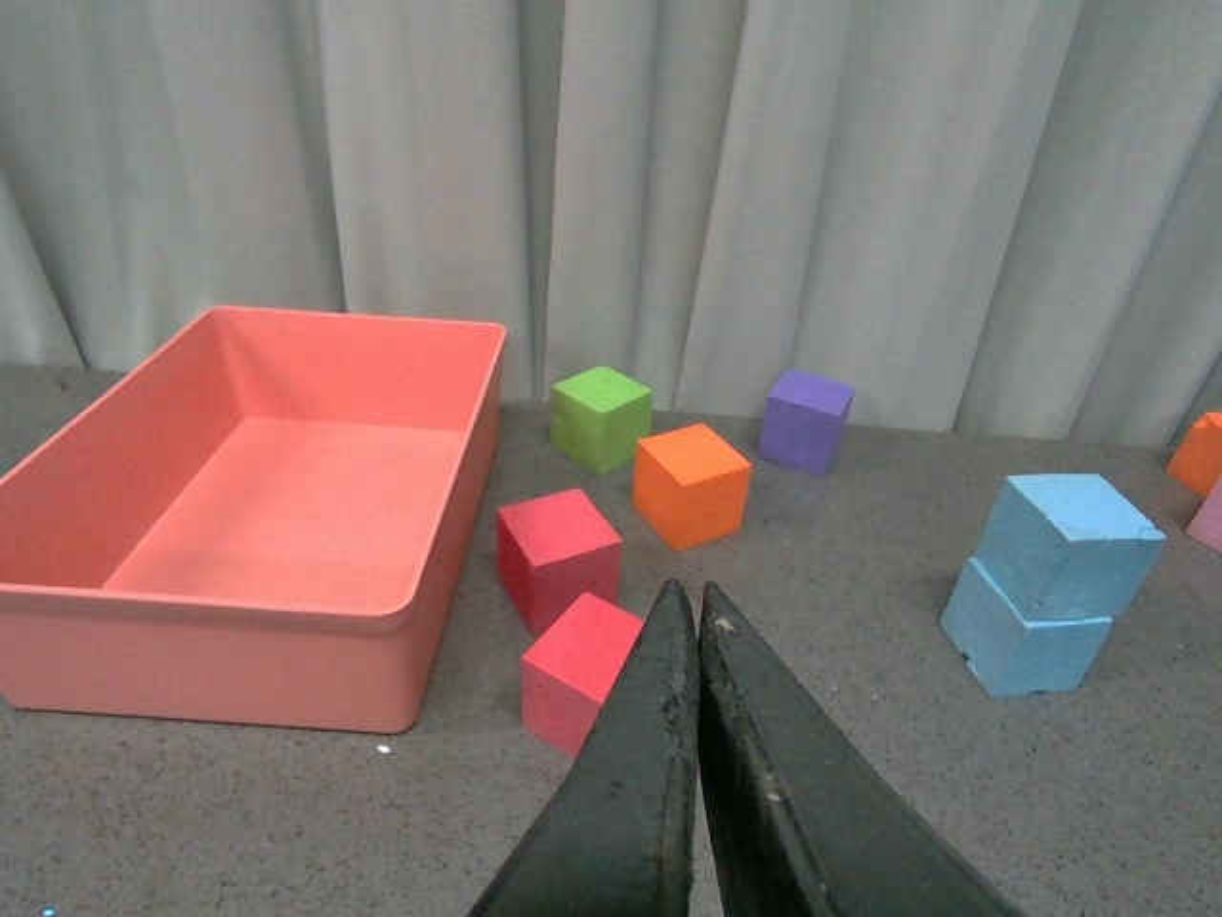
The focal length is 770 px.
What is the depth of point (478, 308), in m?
0.680
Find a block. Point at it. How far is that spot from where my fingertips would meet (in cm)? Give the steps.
Where the fingertips would meet: pixel (687, 608), depth ≈ 10.2 cm
Block: pixel (690, 488), depth ≈ 52.3 cm
Ahead = object depth - fingertip depth = 52.3 - 10.2 = 42.1 cm
Right of the fingertips ≈ 4.5 cm
Down from the fingertips ≈ -0.6 cm
Distance = √(ahead² + right² + down²) = √(42.1² + 4.5² + (-0.6)²) = 42.3 cm
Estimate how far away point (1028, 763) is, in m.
0.419
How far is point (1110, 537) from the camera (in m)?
0.396
